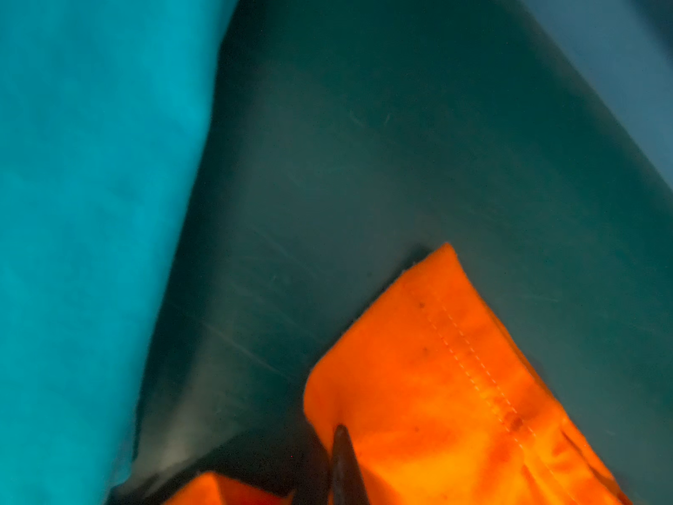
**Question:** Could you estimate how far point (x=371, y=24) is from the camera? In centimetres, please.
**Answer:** 9.3 cm

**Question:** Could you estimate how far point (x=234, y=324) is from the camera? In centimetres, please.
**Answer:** 8.9 cm

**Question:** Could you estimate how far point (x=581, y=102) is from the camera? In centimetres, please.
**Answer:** 11.1 cm

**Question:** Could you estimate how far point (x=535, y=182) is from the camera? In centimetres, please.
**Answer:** 10.8 cm

